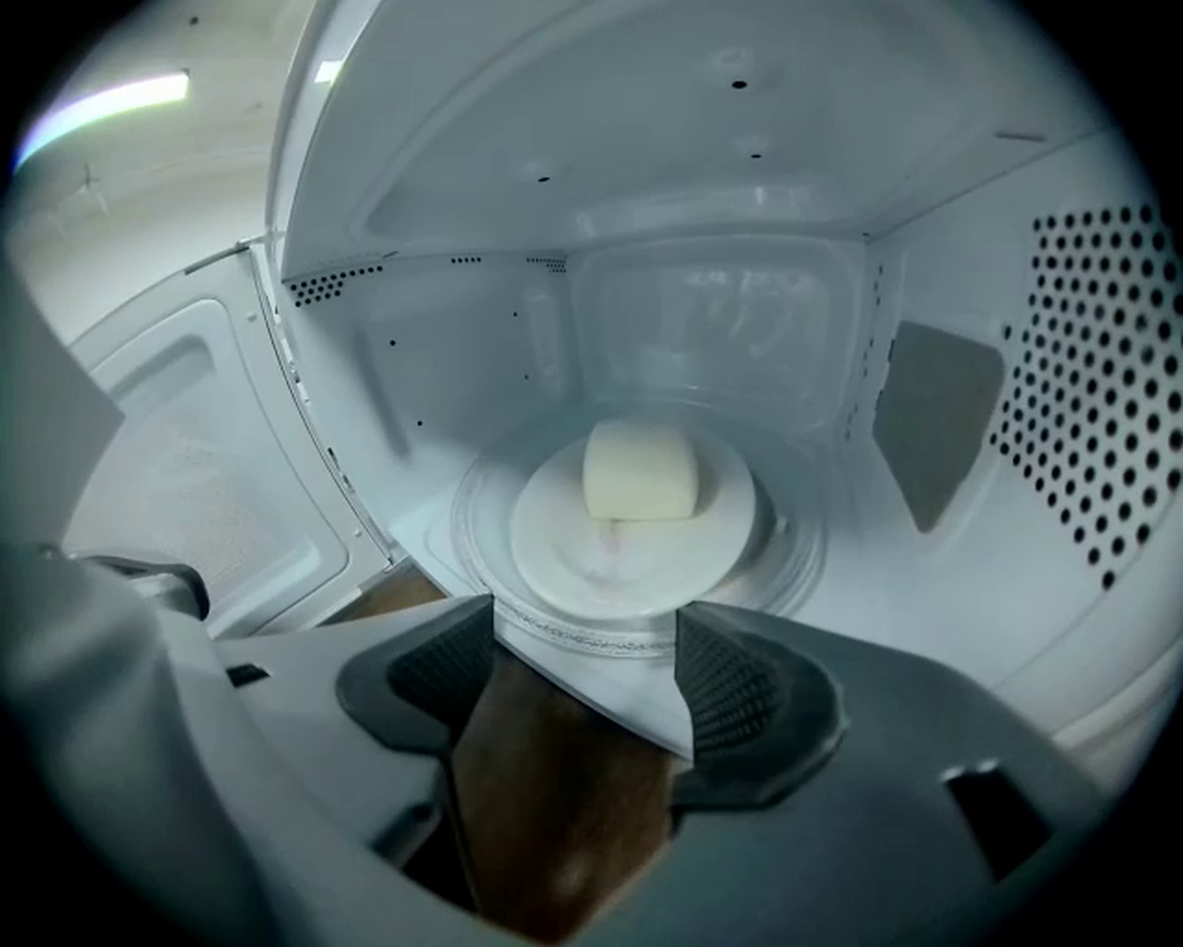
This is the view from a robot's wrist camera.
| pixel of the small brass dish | Can't see any small brass dish. |
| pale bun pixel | (642, 468) |
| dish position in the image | (557, 546) |
